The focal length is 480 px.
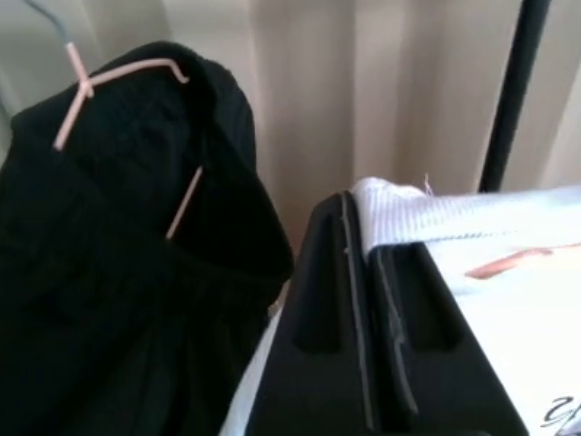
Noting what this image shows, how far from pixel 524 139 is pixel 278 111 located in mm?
393

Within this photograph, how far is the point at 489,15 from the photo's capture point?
24.06 inches

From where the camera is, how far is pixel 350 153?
28.94 inches

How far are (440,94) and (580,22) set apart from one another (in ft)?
0.655

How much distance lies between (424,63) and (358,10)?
121 mm

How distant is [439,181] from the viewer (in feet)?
2.573

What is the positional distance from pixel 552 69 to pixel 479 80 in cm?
10.2

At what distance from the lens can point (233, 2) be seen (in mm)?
563

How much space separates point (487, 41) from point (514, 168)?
23.1 centimetres

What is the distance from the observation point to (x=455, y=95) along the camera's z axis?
685 millimetres

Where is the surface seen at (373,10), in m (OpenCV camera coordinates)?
(0.105, -0.260, 0.594)

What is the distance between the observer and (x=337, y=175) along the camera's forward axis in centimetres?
75.4

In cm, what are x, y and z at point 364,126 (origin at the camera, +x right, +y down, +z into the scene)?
(11.2, -13.7, 70.6)

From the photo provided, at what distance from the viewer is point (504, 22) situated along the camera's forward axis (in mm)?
618

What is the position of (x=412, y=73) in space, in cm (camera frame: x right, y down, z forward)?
(17.1, -20.1, 65.6)

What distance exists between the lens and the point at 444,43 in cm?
63.1

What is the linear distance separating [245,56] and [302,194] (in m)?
0.246

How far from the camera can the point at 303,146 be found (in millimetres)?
715
